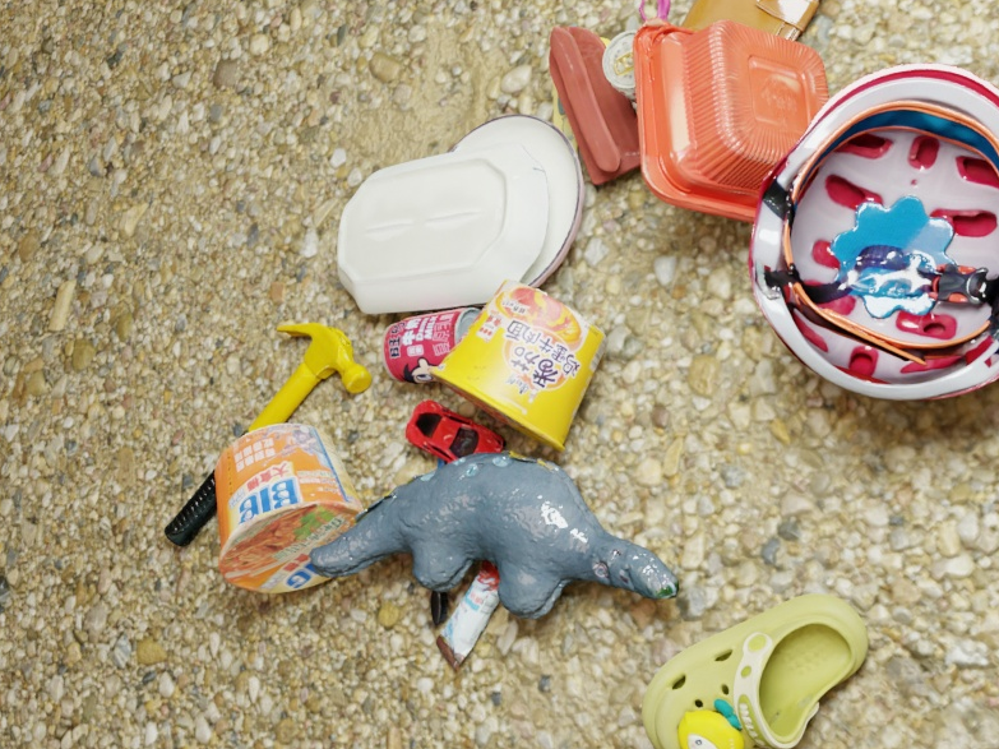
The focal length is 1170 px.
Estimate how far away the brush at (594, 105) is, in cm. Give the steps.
Edges: (560, 26), (619, 176)
Real size across the view: about 14.8 cm
Size in the image = sqrt((619 - 560)^2 + (176 - 26)^2) = 161 px
Distance = focal length * real size / size in the image = 1170 * 14.8 / 161 = 107.6 cm
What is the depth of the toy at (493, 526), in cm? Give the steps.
Edges: (355, 521), (678, 589)
Real size across the view: about 28.9 cm
Size in the image = sqrt((678 - 355)^2 + (589 - 521)^2) = 330 px
Distance = focal length * real size / size in the image = 1170 * 28.9 / 330 = 102.5 cm
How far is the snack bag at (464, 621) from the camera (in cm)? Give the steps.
Edges: (497, 571), (443, 656)
Real size across the view: about 9.2 cm
Size in the image = sqrt((497 - 443)^2 + (656 - 571)^2) = 101 px
Distance = focal length * real size / size in the image = 1170 * 9.2 / 101 = 106.6 cm
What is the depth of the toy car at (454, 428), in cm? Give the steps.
Edges: (413, 410), (500, 452)
Real size across the view: about 9.2 cm
Size in the image = sqrt((500 - 413)^2 + (452 - 410)^2) = 97 px
Distance = focal length * real size / size in the image = 1170 * 9.2 / 97 = 111.0 cm
